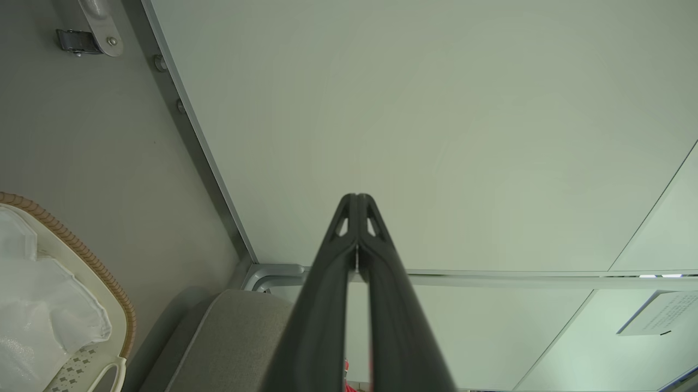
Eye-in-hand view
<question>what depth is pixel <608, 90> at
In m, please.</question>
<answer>0.484 meters</answer>
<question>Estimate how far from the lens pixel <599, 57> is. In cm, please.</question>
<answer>45.5 centimeters</answer>
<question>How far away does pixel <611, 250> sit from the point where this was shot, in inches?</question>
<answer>28.4 inches</answer>
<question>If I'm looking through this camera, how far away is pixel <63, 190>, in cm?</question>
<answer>40.6 centimeters</answer>
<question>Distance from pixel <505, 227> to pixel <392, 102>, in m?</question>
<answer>0.475 meters</answer>
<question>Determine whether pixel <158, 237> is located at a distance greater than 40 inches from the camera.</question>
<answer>no</answer>
